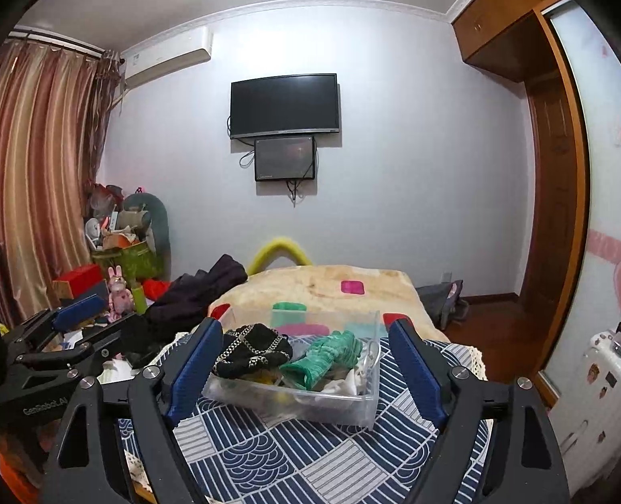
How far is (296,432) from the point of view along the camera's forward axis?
247mm

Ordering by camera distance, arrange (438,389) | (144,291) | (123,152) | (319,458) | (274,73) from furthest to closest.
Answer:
(123,152) → (274,73) → (144,291) → (319,458) → (438,389)

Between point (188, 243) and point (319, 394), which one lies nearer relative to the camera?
point (319, 394)

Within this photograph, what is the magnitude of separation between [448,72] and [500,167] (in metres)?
0.856

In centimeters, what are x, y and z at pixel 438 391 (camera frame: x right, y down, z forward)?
(4.6, 4.9, 6.9)

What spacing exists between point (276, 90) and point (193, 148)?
0.728 meters

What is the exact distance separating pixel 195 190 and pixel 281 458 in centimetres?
179.6

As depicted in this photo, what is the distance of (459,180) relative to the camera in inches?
60.58

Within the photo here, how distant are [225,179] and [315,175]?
632 millimetres

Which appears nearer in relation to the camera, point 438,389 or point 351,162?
point 438,389

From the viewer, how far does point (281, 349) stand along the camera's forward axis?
0.326m

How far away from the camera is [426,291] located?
163.8cm

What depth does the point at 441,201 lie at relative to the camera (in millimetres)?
1594

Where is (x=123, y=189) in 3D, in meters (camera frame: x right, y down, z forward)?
(-1.622, -0.562, 1.657)

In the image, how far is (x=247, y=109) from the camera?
4.684 ft

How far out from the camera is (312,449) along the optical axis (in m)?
0.222

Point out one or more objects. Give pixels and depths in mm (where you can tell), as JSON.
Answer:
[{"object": "black chained cloth", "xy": [251, 350], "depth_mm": 289}, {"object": "green knit", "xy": [327, 356], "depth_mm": 268}, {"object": "white suitcase", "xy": [592, 394]}]

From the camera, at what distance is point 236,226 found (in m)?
1.711
